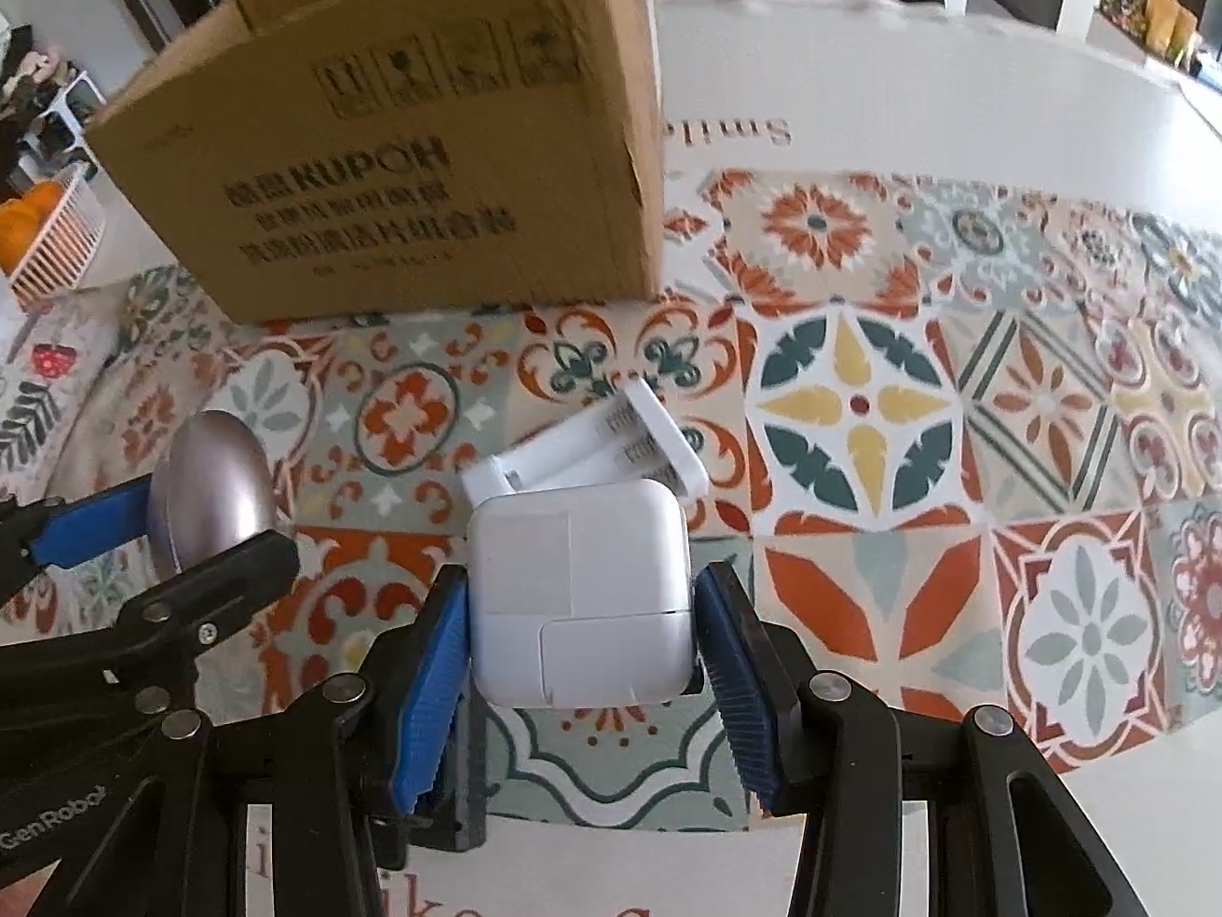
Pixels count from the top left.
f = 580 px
Query: Does the white square power adapter measure less than 0.1m from side to side?
Result: Yes
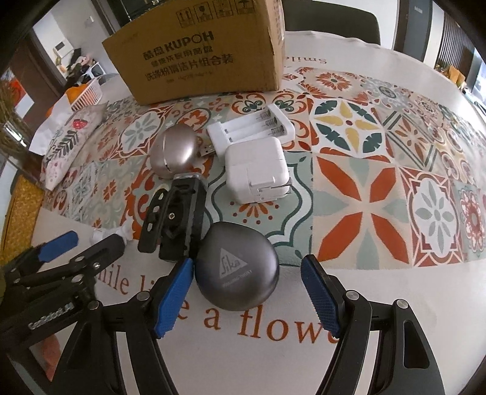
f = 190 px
Query: Does the white charger cube at (257, 170) measure less than 0.06m from side to side?
Result: Yes
